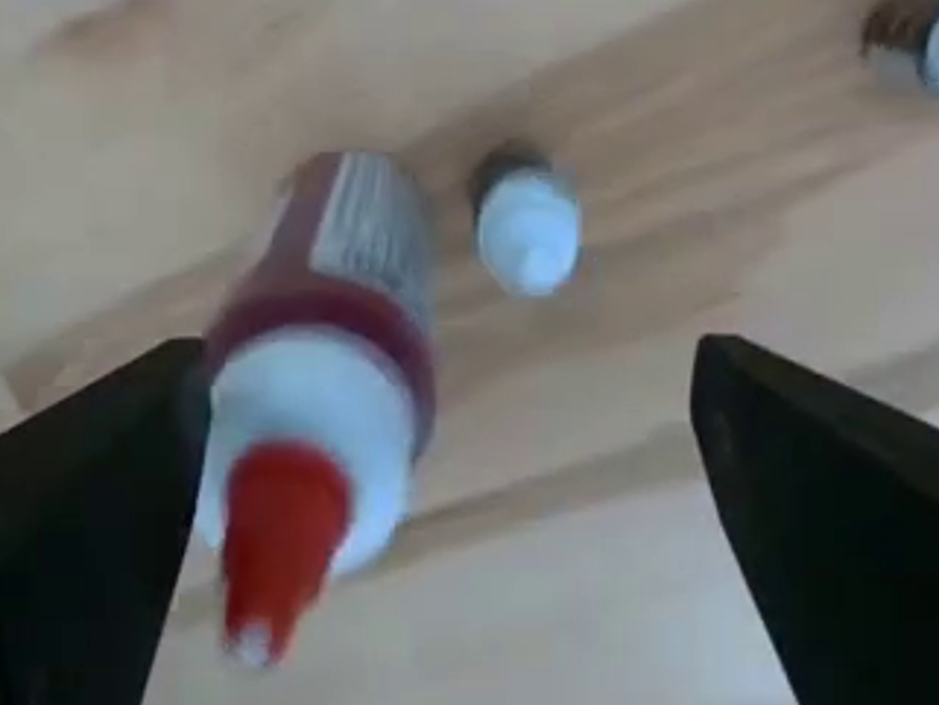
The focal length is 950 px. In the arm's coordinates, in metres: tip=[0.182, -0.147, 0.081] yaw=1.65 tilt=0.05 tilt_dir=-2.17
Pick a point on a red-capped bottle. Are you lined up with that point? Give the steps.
Red-capped bottle: pixel (317, 361)
Going straight down, the gripper lands at: (440, 168)
Offset right in the picture ≈ -0.017 m
Offset up in the picture ≈ -0.003 m
Picture right, in the arm's axes = (cos(yaw), sin(yaw)) = (cos(1.65), sin(1.65)) = (-0.079, 0.997)
Picture up, in the arm's axes = (-sin(yaw), cos(yaw)) = (-0.997, -0.079)
Move = offset right × picture right + offset up × picture up = -0.017 × (-0.079, 0.997) + (-0.003) × (-0.997, -0.079) = (0.004, -0.017) m
New position = tip + move = (0.182, -0.147) + (0.004, -0.017) = (0.186, -0.164) m
Length of the move = √(0.004² + (-0.017)²) = 0.017 m
Lined up (within 0.02 m)? 0.017 < 0.02, so yes
